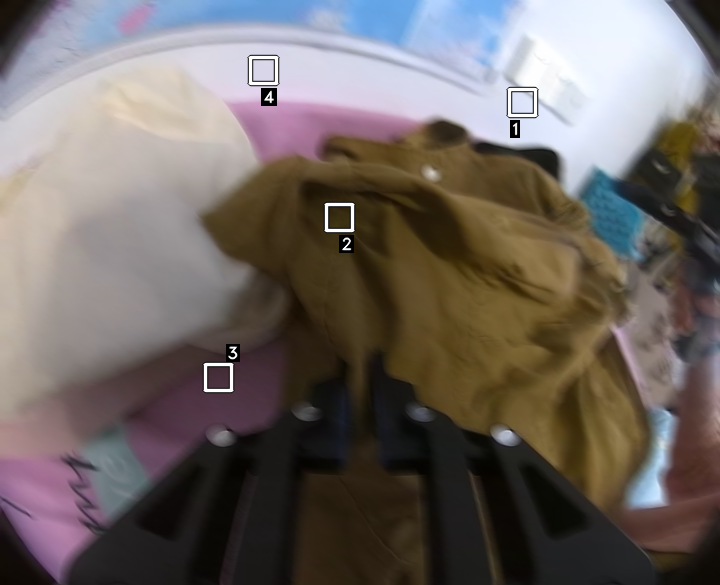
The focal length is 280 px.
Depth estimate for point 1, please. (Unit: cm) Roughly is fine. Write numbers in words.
Thirty-one centimetres
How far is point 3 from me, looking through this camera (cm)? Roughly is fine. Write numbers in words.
Fourteen centimetres
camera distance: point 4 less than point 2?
No
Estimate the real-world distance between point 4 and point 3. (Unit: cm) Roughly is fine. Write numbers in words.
Twenty-seven centimetres
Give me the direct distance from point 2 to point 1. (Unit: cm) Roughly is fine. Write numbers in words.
Forty-three centimetres
